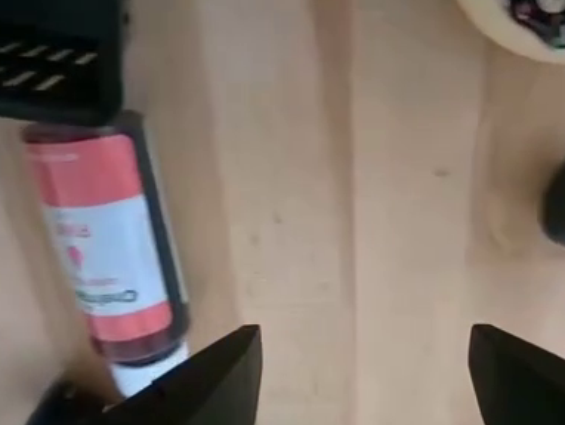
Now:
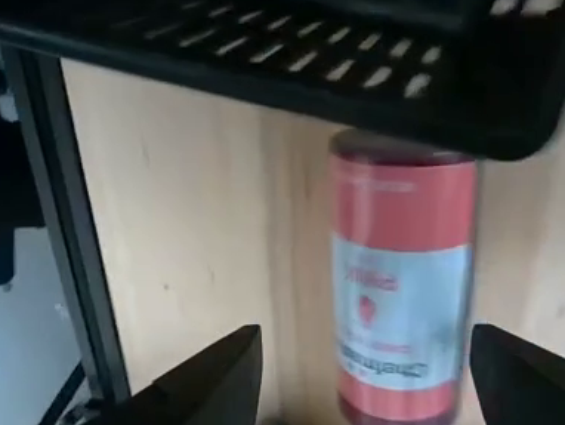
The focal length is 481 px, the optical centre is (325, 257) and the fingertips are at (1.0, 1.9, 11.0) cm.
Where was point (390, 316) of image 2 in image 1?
[92, 257]
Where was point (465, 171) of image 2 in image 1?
[116, 140]
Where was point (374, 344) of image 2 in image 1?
[89, 281]
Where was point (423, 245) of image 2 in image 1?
[102, 198]
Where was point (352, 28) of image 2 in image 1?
[22, 43]
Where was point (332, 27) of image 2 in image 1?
[0, 42]
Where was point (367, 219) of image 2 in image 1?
[55, 186]
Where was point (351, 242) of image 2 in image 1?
[52, 206]
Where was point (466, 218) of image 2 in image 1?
[132, 175]
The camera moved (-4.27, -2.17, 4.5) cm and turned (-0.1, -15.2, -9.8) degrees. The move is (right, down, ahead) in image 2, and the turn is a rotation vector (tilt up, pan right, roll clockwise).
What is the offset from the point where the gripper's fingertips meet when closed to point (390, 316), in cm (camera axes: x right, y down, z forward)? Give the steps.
In image 1: (92, 257)
Lens distortion: small
Corrected for the turn = (92, 257) rotated by (0.1, 15.2, 9.8) degrees = (237, 230)
Shift in x = 237 - 390 = -153 px
Pixels from centre = 237 - 325 = -88 px
Depth = (focal length · move right - pixels from centre · move ahead) / shift = (481 · (-4.27) - (-88) · 4.5) / (-153) = (-2053.87 - (-396)) / (-153) = -1657.87 / (-153) = 10.8 cm
Right of the camera = (x - centre x) · depth / focal length = (390 - 325) · 10.8 / 481 = 1.5 cm
Down from the camera = (y - centre y) · depth / focal length = (316 - 257) · 10.8 / 481 = 1.3 cm
Offset = (right, down, depth) - fingertips = (1.5, 1.3, 10.8) - (1.0, 1.9, 11.0) = (0.5, -0.6, -0.2) cm
If I closed now, would that point be between the fingertips? yes
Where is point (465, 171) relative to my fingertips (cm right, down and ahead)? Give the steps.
In image 1: (116, 140)
Lens distortion: small
Corrected for the turn = (116, 140) rotated by (0.1, 15.2, 9.8) degrees = (275, 126)
Shift in x = 275 - 465 = -190 px
Pixels from centre = 275 - 325 = -50 px
Depth = (focal length · move right - pixels from centre · move ahead) / shift = (481 · (-4.27) - (-50) · 4.5) / (-190) = (-2053.87 - (-225)) / (-190) = -1828.87 / (-190) = 9.6 cm
Right of the camera = (x - centre x) · depth / focal length = (465 - 325) · 9.6 / 481 = 2.8 cm
Down from the camera = (y - centre y) · depth / focal length = (171 - 257) · 9.6 / 481 = -1.7 cm
Offset = (right, down, depth) - fingertips = (2.8, -1.7, 9.6) - (1.0, 1.9, 11.0) = (1.8, -3.6, -1.4) cm
If I closed now, would that point be between the fingertips? no
